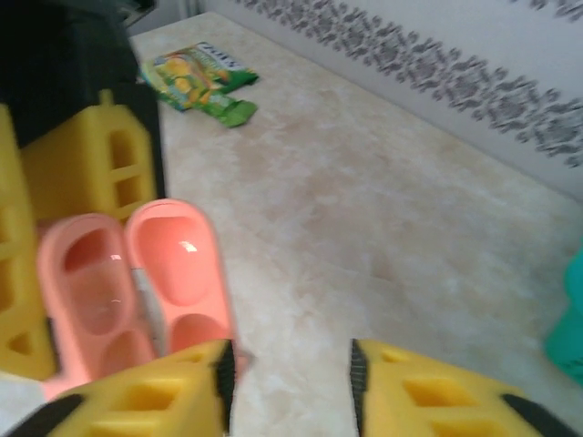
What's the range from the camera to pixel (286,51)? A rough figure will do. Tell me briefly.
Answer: Pixel (286,51) sits 25 in from the camera.
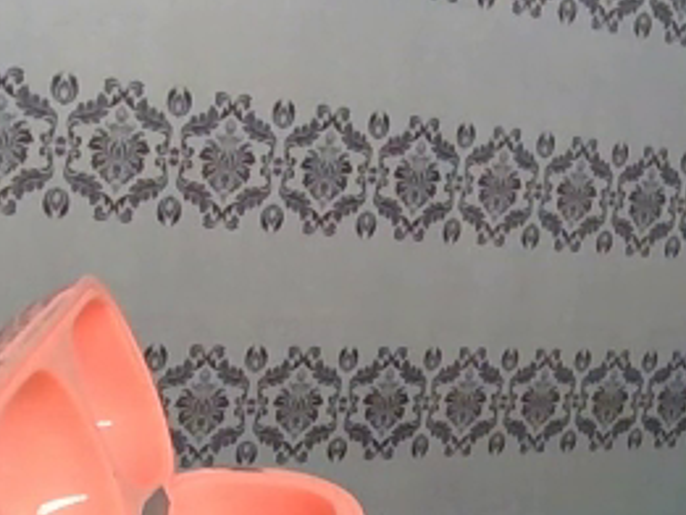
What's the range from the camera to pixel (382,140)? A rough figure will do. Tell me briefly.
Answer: Pixel (382,140) sits 23 in from the camera.
